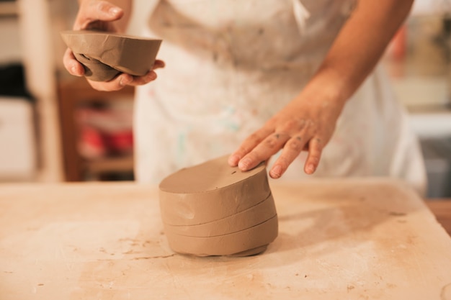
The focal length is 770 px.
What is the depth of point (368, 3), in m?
1.264
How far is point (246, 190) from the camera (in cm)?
105.8
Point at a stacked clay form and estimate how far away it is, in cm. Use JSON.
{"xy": [218, 209], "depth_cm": 105.3}
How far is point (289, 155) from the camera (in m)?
1.112
